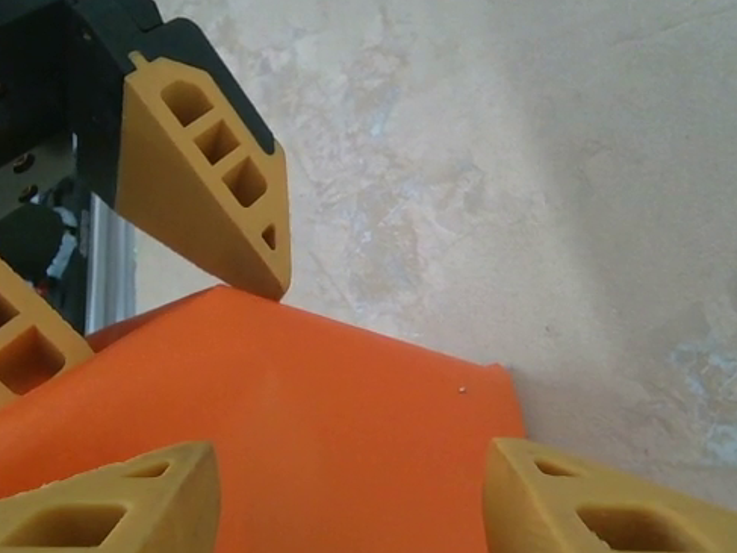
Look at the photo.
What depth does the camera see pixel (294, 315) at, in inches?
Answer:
Roughly 6in
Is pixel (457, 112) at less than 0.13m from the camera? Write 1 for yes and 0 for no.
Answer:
0
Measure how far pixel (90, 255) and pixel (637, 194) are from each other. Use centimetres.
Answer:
Roughly 39cm
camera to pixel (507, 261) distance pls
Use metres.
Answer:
Roughly 0.26m
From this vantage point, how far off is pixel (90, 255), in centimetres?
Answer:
Roughly 46cm
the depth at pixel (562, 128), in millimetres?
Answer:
Roughly 267mm
